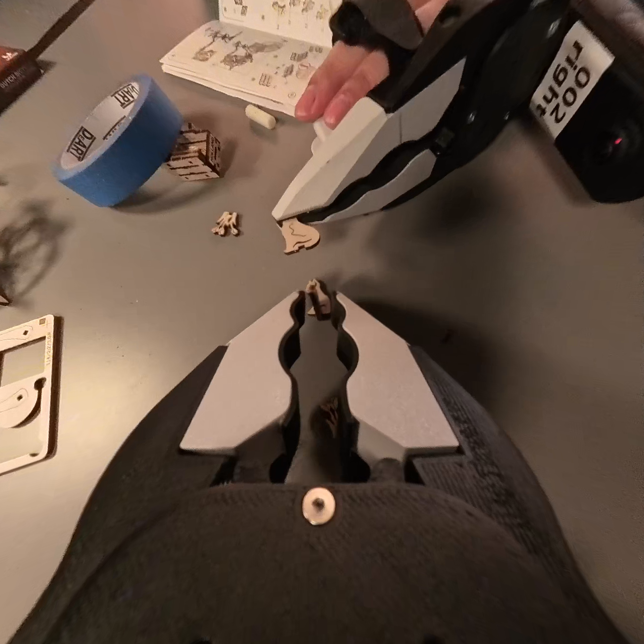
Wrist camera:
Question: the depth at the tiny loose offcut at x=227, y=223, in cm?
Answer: 19.0 centimeters.

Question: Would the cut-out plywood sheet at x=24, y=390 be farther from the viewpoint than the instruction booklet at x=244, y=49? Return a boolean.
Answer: False

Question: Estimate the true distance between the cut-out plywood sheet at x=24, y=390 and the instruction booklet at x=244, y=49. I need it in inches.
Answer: 12.8 inches.

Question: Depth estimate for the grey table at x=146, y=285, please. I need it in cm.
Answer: 18.4 centimeters.

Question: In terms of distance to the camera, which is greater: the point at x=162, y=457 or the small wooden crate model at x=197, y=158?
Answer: The small wooden crate model at x=197, y=158.

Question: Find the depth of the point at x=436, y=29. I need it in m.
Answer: 0.102 meters.

